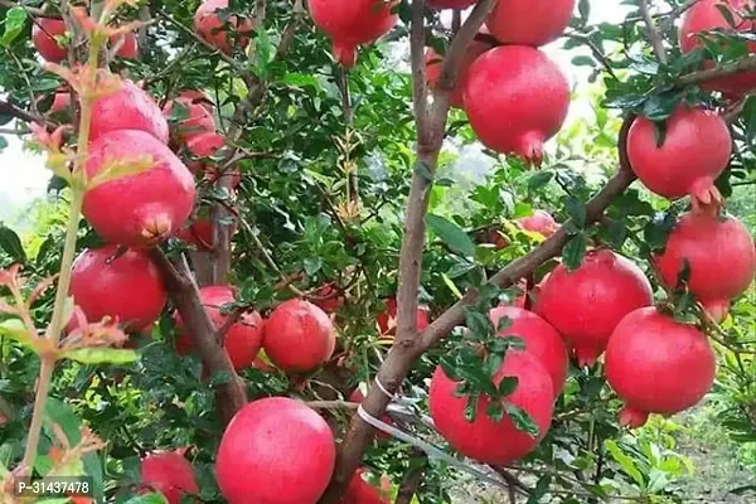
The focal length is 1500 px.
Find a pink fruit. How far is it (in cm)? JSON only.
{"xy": [658, 366], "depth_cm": 110.6}
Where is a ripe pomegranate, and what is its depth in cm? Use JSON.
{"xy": [485, 426], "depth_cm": 113.5}
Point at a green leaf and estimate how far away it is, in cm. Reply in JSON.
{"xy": [451, 234], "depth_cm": 121.5}
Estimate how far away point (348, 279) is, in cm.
146.4
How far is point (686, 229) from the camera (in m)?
1.12
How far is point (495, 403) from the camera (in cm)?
111.8
